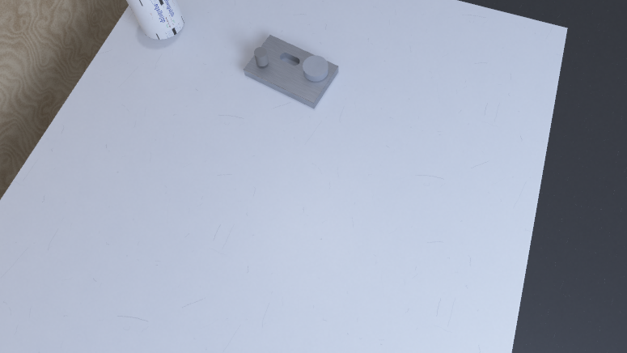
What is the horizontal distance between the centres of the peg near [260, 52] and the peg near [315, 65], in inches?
4 in
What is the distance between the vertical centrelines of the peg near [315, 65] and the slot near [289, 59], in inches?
2 in
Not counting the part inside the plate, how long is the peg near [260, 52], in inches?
1 in
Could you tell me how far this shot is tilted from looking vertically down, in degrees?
23°
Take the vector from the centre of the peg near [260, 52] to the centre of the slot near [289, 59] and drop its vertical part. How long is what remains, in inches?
2 in
